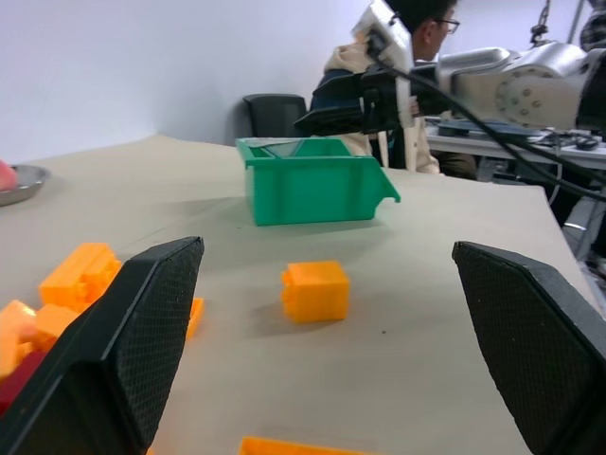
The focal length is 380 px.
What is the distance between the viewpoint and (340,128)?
40.1 cm

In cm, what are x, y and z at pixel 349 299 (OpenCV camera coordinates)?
(3.8, 5.6, 29.8)

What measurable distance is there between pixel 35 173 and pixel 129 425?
1.858 feet

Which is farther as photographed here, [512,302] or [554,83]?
[554,83]

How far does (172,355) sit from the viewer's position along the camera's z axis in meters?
0.08

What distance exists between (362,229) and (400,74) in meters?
0.17

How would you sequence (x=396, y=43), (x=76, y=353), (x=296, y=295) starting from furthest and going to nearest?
(x=396, y=43)
(x=296, y=295)
(x=76, y=353)

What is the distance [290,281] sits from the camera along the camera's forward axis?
277 millimetres

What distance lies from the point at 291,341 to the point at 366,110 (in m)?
0.24

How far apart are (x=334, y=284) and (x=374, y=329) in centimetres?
4.2

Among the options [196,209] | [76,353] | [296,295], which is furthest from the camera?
[196,209]

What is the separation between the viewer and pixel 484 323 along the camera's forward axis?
0.09 metres

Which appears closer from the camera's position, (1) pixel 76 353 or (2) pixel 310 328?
(1) pixel 76 353

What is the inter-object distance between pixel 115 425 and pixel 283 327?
208 millimetres

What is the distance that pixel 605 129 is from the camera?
288 millimetres

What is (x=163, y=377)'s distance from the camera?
7.3 centimetres

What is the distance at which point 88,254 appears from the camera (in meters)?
0.28

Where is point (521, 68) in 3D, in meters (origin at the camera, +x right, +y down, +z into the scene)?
(0.180, -0.132, 0.304)

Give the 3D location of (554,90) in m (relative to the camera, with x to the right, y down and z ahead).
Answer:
(0.202, -0.111, 0.296)

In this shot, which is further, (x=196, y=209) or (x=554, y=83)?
(x=196, y=209)

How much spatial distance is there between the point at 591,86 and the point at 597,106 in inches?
0.62

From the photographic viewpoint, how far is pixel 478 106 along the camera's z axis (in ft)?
1.12

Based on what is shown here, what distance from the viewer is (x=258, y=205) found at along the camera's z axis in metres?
0.42
